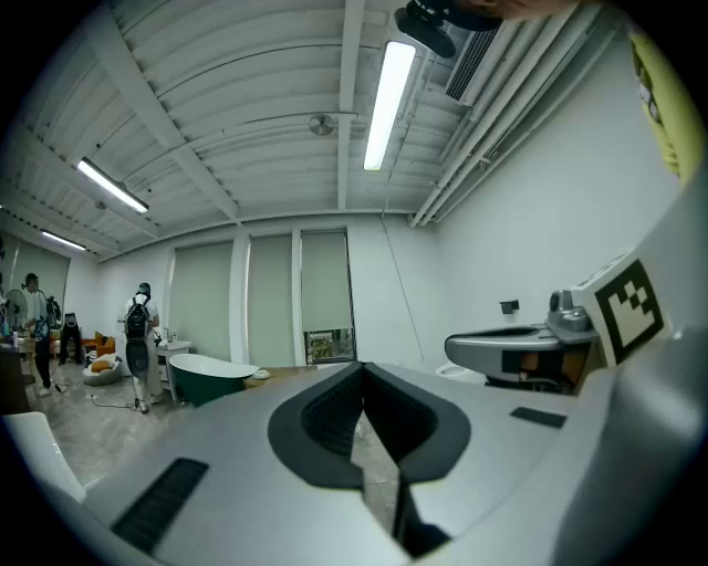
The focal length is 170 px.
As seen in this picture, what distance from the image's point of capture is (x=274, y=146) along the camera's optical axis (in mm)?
1354

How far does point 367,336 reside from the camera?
2.231 meters

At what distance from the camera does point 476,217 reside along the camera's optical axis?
1835mm

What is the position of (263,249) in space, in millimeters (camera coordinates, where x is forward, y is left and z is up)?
(2474, 1499, 530)

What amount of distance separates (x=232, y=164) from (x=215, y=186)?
417 millimetres

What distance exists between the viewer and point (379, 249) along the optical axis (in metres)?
2.507

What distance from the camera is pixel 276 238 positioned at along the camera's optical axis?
2.529 metres

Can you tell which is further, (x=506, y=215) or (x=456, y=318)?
(x=456, y=318)

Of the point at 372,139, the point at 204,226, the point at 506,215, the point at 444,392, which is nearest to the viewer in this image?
the point at 444,392

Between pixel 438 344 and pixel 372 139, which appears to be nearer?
pixel 372 139

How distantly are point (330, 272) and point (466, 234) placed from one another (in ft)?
6.712

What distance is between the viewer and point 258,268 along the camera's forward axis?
2404 mm

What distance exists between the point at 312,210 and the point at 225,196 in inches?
49.73

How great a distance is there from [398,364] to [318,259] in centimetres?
195.3

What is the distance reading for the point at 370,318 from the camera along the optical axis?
2.283 meters

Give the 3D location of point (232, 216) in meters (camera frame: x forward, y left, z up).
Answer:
(2.072, 1.850, 0.987)

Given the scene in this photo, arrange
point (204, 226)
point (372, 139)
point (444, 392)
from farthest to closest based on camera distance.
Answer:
1. point (204, 226)
2. point (372, 139)
3. point (444, 392)

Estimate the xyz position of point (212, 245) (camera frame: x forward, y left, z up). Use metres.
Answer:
(2.370, 2.519, 0.634)

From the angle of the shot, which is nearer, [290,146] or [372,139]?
[372,139]

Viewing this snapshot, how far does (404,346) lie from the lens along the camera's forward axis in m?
2.247

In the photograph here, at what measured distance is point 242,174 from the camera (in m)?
1.594

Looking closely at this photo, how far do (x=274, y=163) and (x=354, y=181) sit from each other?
1032 mm

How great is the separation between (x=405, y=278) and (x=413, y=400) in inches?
98.14
